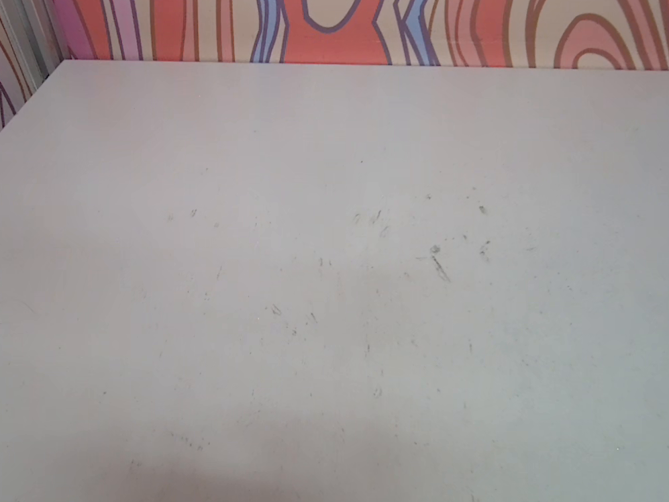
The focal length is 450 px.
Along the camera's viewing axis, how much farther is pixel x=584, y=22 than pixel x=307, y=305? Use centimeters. 19.9
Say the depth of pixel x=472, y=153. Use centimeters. 31.9
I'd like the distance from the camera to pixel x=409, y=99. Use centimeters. 36.2
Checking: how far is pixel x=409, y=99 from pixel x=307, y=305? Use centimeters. 20.1
